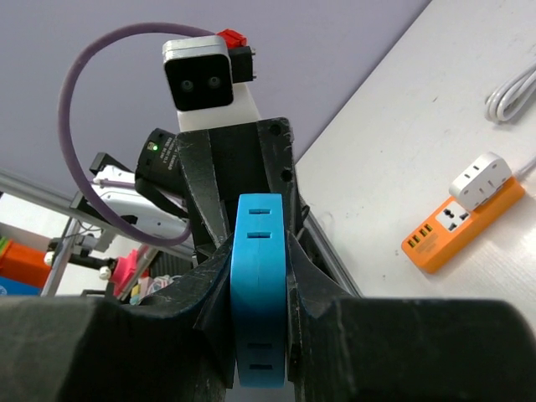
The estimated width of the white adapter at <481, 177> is 6.6 cm.
